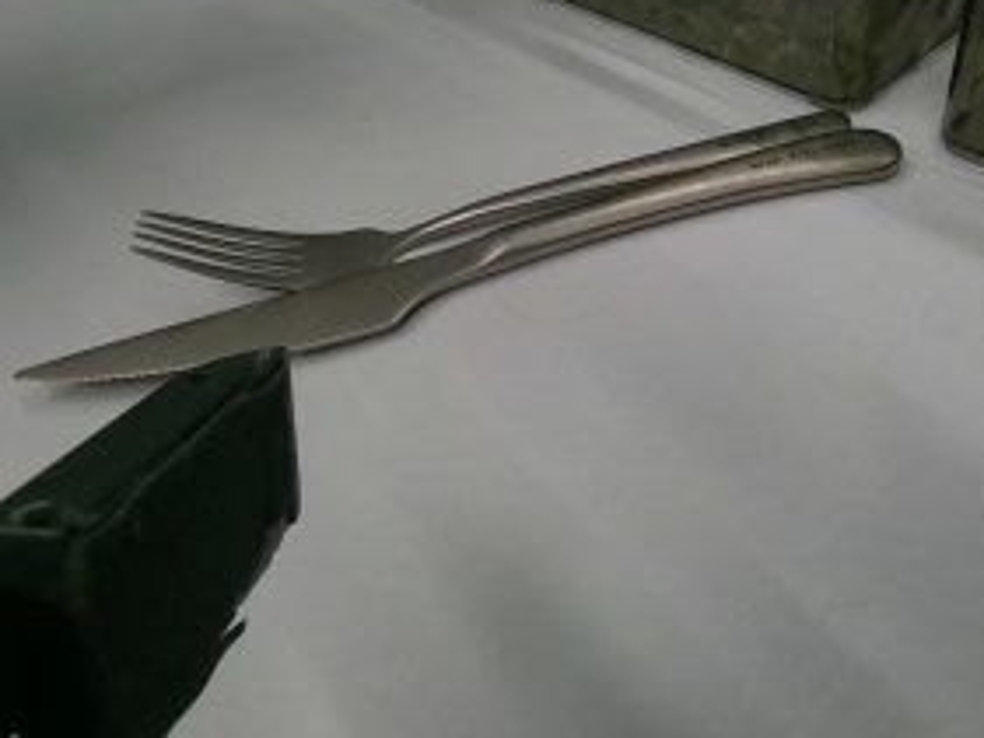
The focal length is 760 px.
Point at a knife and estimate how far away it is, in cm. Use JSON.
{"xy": [355, 309], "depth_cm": 18.9}
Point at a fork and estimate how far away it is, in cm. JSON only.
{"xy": [281, 260], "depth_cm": 20.7}
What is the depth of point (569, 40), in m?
0.269
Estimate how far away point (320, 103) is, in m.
0.271
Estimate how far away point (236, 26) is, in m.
0.328
